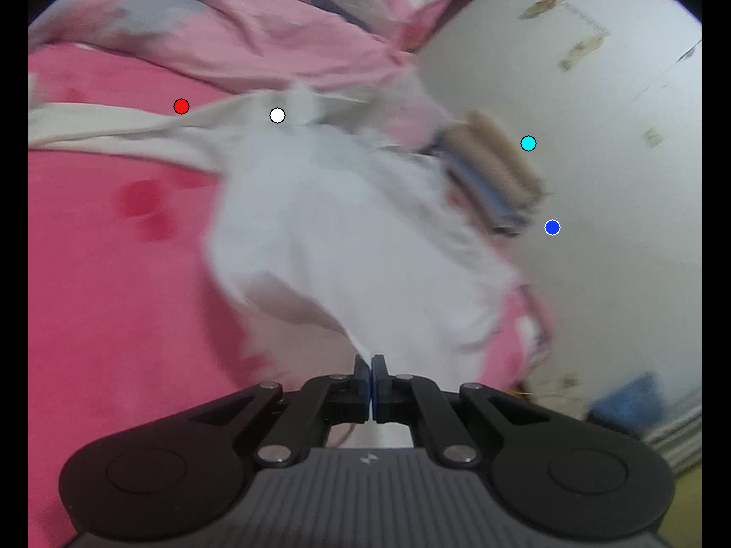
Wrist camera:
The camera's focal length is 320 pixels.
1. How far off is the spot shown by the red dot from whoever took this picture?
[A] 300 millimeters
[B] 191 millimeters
[A]
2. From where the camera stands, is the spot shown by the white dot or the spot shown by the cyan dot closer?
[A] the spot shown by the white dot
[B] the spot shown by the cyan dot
[A]
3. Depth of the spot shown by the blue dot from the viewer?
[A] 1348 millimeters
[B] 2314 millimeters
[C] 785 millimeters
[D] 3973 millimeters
[A]
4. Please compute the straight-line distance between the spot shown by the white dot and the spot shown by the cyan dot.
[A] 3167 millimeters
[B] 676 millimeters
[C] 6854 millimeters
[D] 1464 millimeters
[D]
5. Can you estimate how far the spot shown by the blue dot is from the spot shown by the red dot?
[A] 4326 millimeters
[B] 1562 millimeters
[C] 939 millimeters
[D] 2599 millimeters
[B]
